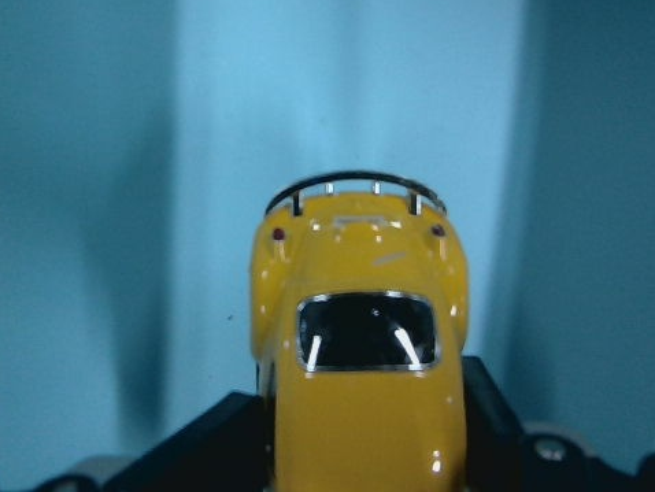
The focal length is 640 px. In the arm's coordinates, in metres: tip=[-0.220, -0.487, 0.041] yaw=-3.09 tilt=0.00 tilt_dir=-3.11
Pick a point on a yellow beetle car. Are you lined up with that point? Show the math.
Yellow beetle car: pixel (358, 266)
Where the gripper would land: (336, 332)
Gap right in the image ≈ 0.001 m
Gap up in the image ≈ 0.039 m
Image right, in the arm's axes = (cos(yaw), sin(yaw)) = (cos(-3.09), sin(-3.09)) = (-0.999, -0.052)
Image up, in the arm's axes = (-sin(yaw), cos(yaw)) = (0.052, -0.999)
Move = gap right * image right + gap up * image up = 0.001 * (-0.999, -0.052) + 0.039 * (0.052, -0.999) = (0.001, -0.039) m
Goal = tip + move = (-0.220, -0.487) + (0.001, -0.039) = (-0.219, -0.526) m
Length of the move = sqrt(0.001^2 + (-0.039)^2) = 0.039 m
Lined up (within 0.02 m)? 0.039 >= 0.02, so no
